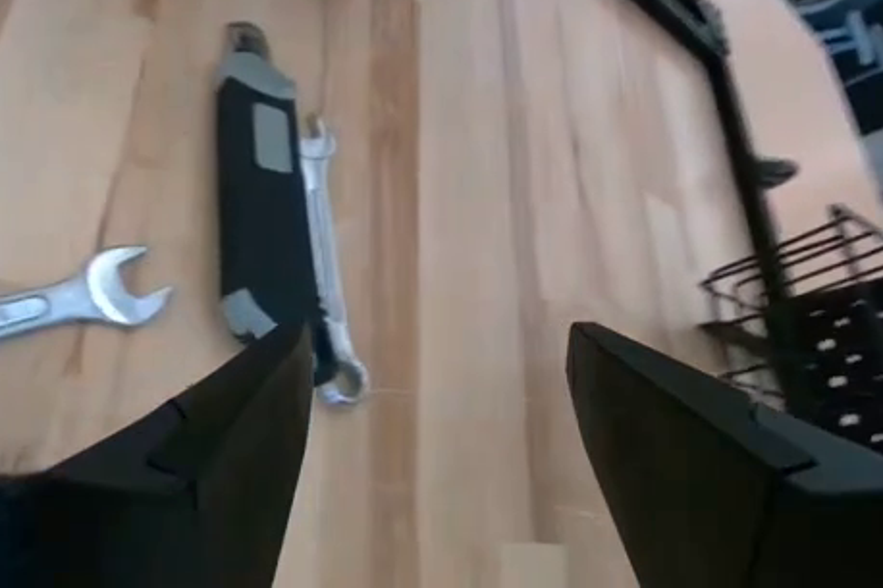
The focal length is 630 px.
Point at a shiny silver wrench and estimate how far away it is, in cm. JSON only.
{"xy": [342, 392], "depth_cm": 23.0}
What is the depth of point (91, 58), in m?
0.215
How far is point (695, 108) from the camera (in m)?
0.598
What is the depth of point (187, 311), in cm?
20.5
